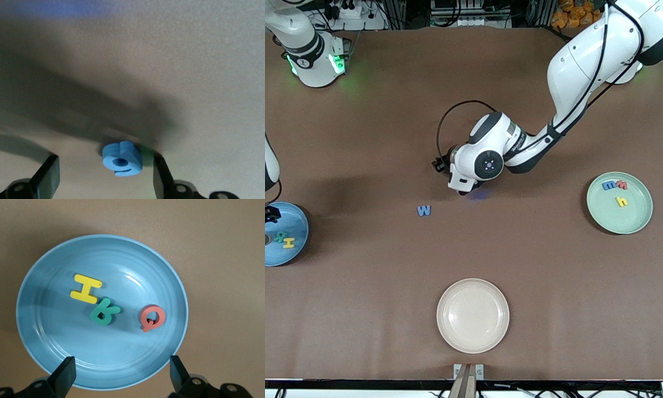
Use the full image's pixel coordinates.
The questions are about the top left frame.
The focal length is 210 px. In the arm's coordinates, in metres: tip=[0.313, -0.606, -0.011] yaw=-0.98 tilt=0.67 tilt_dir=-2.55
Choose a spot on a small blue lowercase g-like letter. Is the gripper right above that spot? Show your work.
Small blue lowercase g-like letter: at (121, 158)
Where the gripper would land: (106, 171)
Offset right in the picture ≈ 0.013 m
Offset up in the picture ≈ 0.028 m
Picture right, in the arm's axes = (cos(yaw), sin(yaw)) = (cos(-0.98), sin(-0.98)) = (0.557, -0.830)
Picture up, in the arm's axes = (-sin(yaw), cos(yaw)) = (0.830, 0.557)
Move = offset right × picture right + offset up × picture up = 0.013 × (0.557, -0.830) + 0.028 × (0.830, 0.557) = (0.030, 0.005) m
New position = tip + move = (0.313, -0.606) + (0.030, 0.005) = (0.343, -0.601) m
Length of the move = √(0.030² + 0.005²) = 0.030 m
Lined up (within 0.02 m)? 0.030 ≥ 0.02, so no
